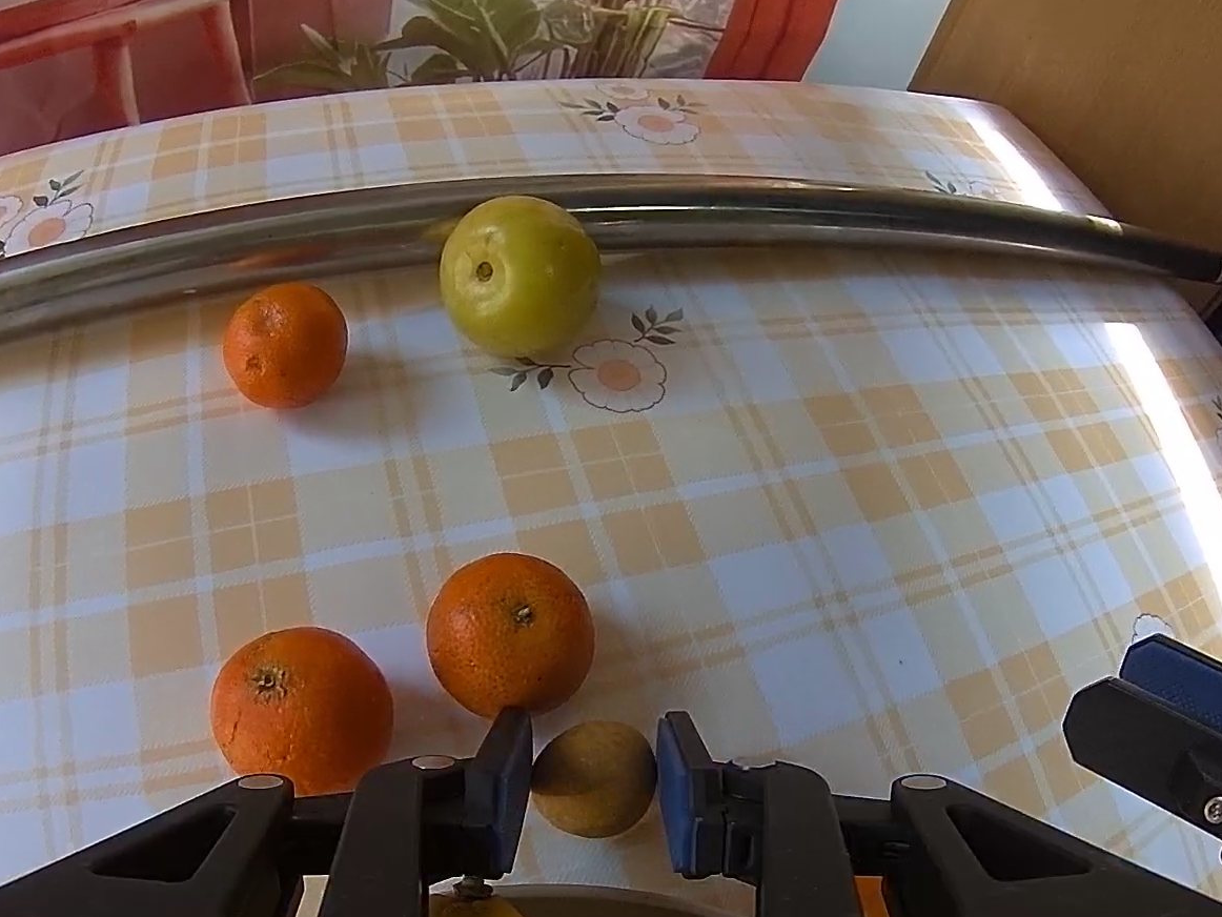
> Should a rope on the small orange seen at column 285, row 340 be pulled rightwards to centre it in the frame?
yes
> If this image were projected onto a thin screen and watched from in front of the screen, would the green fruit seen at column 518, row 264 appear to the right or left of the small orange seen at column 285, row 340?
right
